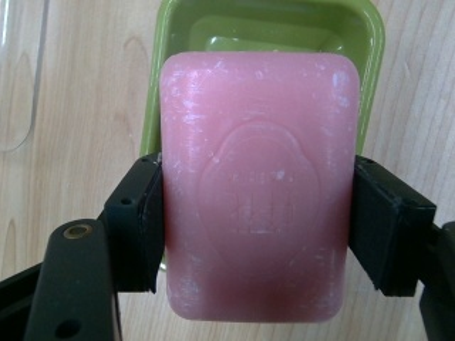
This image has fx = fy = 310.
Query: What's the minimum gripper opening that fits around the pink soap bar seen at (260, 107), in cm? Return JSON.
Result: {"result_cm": 4.9}
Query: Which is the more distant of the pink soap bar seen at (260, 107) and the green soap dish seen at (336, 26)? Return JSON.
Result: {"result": "green soap dish"}
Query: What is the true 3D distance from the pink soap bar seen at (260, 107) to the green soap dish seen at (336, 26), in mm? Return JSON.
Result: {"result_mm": 80}
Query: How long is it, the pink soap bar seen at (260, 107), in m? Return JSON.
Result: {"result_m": 0.073}
